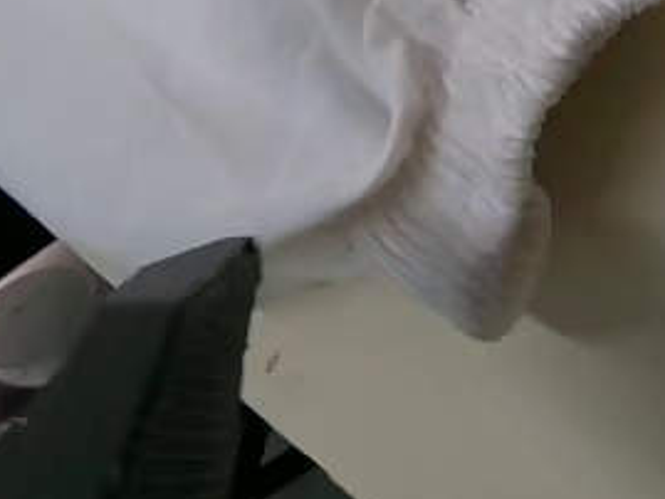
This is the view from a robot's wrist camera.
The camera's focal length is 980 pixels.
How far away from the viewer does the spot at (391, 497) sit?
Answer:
Approximately 15.1 cm.
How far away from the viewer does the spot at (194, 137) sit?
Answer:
Approximately 15.1 cm.
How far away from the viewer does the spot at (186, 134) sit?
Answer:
Approximately 15.2 cm.
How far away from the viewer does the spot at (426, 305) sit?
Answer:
Approximately 13.0 cm.
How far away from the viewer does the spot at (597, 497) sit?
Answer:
Approximately 12.6 cm.
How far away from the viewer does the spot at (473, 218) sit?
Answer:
Approximately 11.8 cm.
